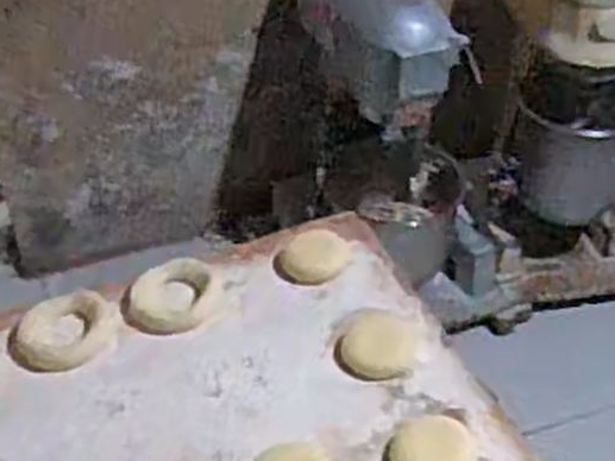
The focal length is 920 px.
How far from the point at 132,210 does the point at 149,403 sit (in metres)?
1.481

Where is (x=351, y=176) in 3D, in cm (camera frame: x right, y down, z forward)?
(9.3, -11.4, 194.5)

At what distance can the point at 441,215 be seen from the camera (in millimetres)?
1908

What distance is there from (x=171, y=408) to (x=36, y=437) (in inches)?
3.65

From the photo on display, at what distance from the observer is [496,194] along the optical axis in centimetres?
193.7

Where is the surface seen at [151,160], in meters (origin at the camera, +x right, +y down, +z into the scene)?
(-0.351, -0.157, 2.082)

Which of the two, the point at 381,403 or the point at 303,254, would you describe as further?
the point at 303,254

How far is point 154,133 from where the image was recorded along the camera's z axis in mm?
2065

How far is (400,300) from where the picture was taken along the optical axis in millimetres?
729

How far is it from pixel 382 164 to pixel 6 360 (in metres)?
1.306

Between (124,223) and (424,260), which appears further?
(124,223)

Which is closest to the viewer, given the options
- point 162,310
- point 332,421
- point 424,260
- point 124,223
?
point 332,421

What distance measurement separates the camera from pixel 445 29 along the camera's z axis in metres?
1.617

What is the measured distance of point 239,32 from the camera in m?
2.009

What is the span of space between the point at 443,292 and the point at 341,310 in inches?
48.94

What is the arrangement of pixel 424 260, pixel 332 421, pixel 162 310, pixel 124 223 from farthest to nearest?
pixel 124 223 > pixel 424 260 > pixel 162 310 > pixel 332 421

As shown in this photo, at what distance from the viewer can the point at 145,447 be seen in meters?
0.623

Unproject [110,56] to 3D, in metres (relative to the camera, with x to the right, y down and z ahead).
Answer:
(-0.424, -0.375, 1.982)

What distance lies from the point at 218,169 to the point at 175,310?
1.397 m

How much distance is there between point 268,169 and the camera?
2064 mm

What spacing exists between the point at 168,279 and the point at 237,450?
0.172m

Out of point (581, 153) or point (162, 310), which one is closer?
point (162, 310)

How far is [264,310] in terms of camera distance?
0.722m
